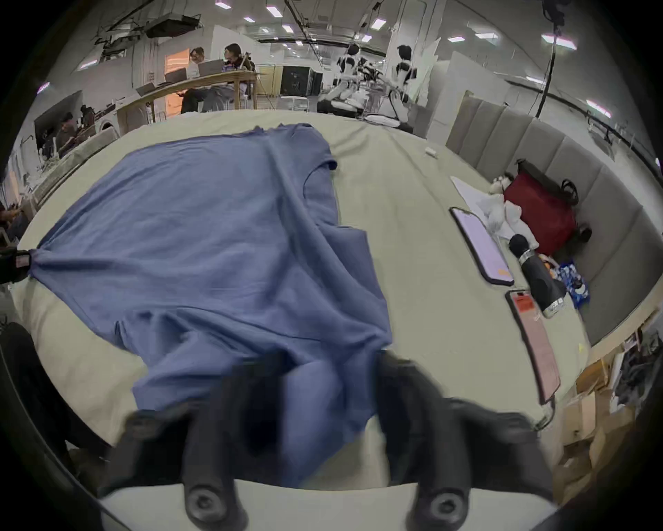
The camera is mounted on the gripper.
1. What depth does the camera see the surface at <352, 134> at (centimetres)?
Around 51.0 centimetres
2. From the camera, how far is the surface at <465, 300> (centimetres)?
Around 17.9 centimetres
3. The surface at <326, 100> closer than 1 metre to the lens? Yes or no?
No
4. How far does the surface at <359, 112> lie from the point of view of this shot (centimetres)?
Around 283.6 centimetres
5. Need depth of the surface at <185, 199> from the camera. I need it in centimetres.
Around 20.5 centimetres
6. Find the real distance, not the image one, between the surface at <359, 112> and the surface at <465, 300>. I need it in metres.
Around 3.886 metres
